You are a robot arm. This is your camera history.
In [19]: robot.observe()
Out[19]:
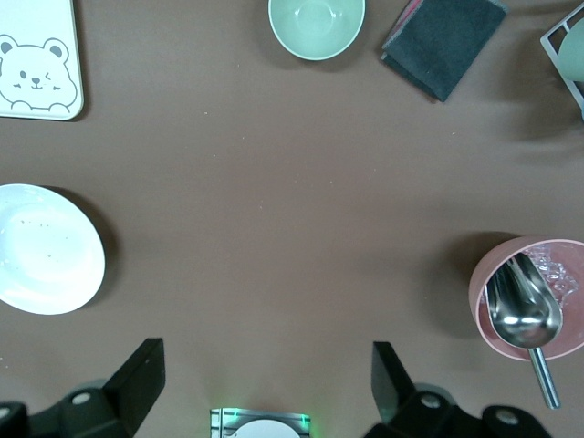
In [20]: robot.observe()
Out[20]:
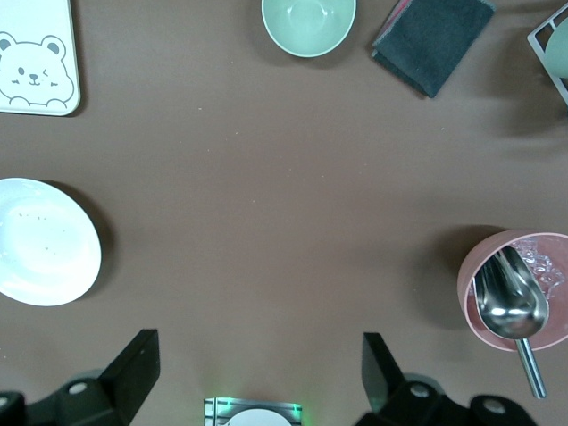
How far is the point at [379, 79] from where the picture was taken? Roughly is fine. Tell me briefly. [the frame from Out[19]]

Close to 20 inches.

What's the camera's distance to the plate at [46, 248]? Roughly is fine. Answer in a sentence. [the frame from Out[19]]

I'd estimate 23 inches.

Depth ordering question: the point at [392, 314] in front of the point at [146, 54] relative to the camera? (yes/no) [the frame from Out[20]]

No.

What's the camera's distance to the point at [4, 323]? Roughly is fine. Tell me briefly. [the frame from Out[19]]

Looks like 25 inches.

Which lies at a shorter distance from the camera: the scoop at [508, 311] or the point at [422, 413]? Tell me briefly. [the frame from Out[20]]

The point at [422, 413].

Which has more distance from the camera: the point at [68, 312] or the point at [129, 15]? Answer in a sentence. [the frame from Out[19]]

The point at [68, 312] is more distant.

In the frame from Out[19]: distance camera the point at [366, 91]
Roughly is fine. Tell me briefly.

Around 20 inches.

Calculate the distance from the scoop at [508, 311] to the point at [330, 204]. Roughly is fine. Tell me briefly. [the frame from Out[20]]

~13 inches

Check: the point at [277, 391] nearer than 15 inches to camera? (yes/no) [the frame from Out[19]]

No.

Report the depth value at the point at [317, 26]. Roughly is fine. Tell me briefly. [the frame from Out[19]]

Approximately 19 inches.

